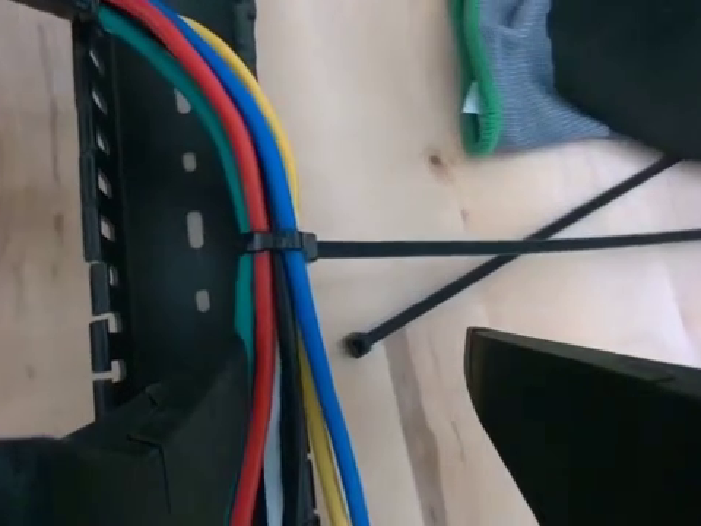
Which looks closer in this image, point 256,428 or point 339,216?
point 256,428

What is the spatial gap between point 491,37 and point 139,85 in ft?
0.435

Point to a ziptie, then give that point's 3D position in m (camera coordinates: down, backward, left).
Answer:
(278, 243), at (-0.005, -0.110, 0.017)

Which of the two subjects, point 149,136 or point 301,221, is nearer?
point 149,136

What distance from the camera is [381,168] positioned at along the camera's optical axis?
7.36 inches

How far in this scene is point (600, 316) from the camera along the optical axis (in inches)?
7.91

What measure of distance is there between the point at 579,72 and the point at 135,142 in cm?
18.1

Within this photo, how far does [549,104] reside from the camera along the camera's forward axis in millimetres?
205

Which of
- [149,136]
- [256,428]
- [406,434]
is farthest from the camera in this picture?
[406,434]

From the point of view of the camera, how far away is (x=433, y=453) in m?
0.173

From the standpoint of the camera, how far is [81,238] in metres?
0.154

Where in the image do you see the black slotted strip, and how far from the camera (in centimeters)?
(173, 192), 15.2 centimeters

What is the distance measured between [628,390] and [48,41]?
0.657ft

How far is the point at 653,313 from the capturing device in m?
0.208

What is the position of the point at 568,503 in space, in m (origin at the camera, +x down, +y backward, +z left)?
(0.039, -0.079, -0.035)

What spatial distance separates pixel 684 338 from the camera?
0.688 feet

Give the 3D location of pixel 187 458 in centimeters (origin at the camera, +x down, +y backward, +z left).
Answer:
(2.8, -6.5, 2.3)

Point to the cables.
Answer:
(269, 176)

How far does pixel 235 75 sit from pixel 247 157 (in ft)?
0.070

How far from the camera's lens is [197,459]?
0.226ft
